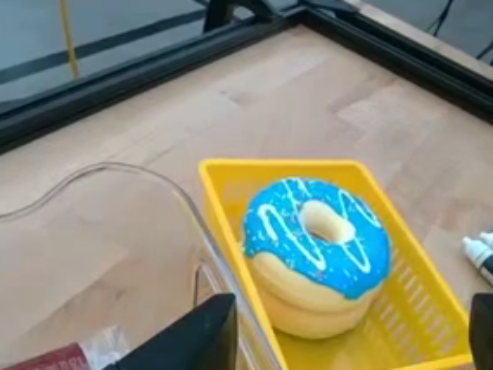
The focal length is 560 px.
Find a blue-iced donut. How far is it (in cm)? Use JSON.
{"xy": [317, 249], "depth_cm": 28.4}
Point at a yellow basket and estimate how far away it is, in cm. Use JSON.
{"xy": [409, 341], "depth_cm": 31.3}
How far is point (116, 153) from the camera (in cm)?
39.1
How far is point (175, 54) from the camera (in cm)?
49.3
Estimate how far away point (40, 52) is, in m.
2.058
